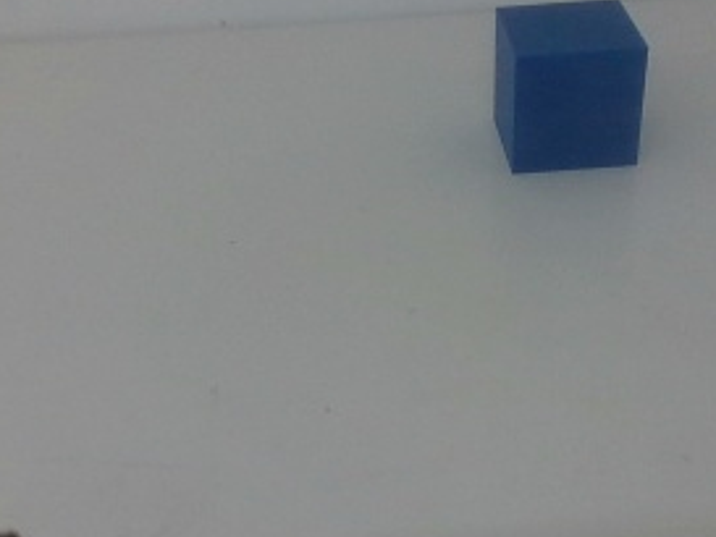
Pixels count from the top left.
### Between point (452, 113) and point (329, 323), which is further from where the shot was taken?
Point (452, 113)

### camera to point (137, 155) distance pls
A rough figure will do.
~51 cm

### how far between point (431, 499) and point (329, 323)
A rough figure will do.
~9 cm

### Where along the depth axis is point (279, 137), counting from the camera? A rough figure will do.
~51 cm

### From where the camera sits, does point (119, 237) lie nearer than point (350, 464)? Write 1 for yes and 0 for no.
0

### Tell me how far into the scene point (431, 499) sits, measured from the camera. A rough figure will do.
~33 cm

